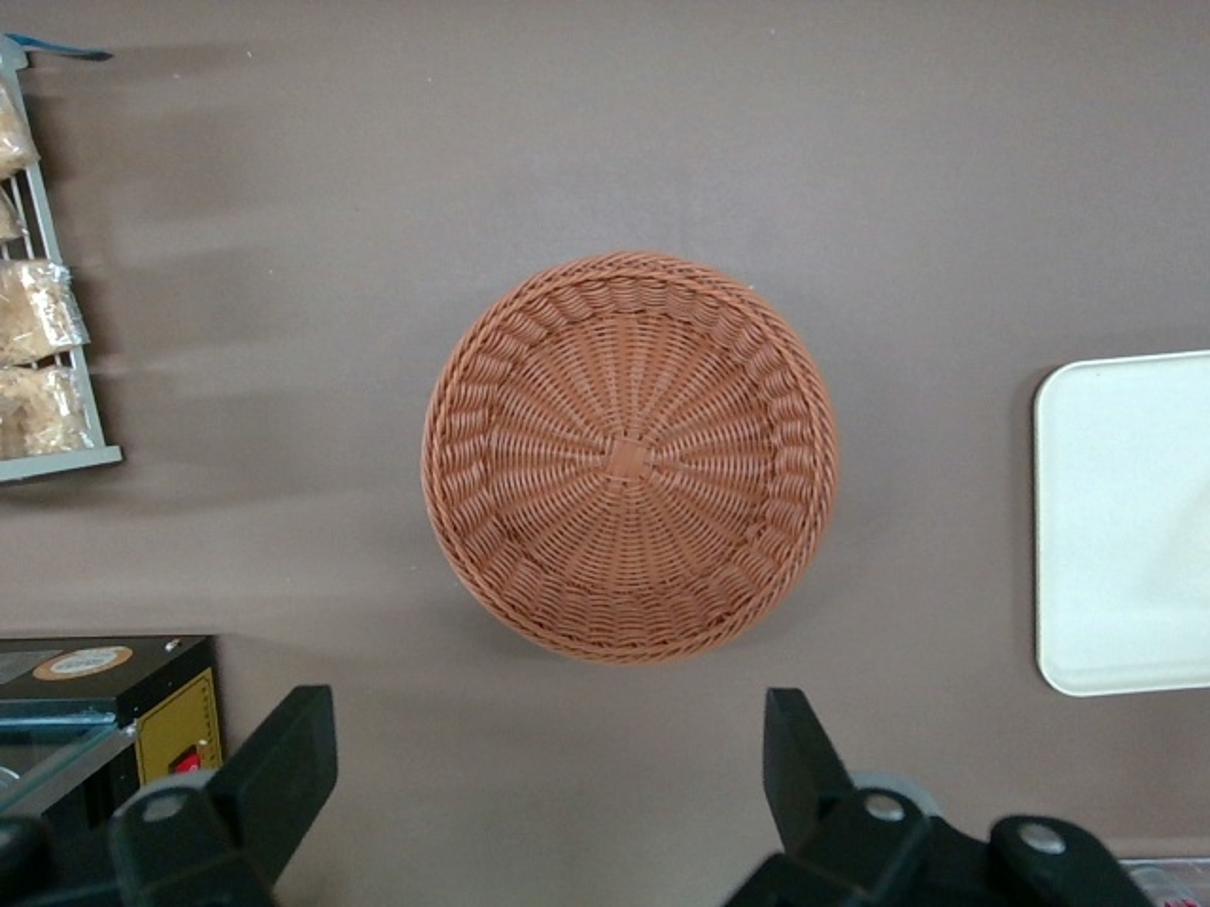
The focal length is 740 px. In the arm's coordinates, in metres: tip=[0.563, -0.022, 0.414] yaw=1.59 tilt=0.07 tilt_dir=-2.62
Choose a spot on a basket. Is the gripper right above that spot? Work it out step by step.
Basket: at (628, 458)
Going straight down, the gripper lands at: (610, 478)
Error right in the picture: about 0.014 m
Error up in the picture: about 0.016 m
Picture right, in the arm's axes = (cos(yaw), sin(yaw)) = (cos(1.59), sin(1.59)) = (-0.019, 1.000)
Picture up, in the arm's axes = (-sin(yaw), cos(yaw)) = (-1.000, -0.019)
Move = error right * picture right + error up * picture up = 0.014 * (-0.019, 1.000) + 0.016 * (-1.000, -0.019) = (-0.016, 0.014) m
New position = tip + move = (0.563, -0.022) + (-0.016, 0.014) = (0.547, -0.008) m
Length of the move = sqrt((-0.016)^2 + 0.014^2) = 0.021 m
Lined up (within 0.02 m)? 0.021 >= 0.02, so no
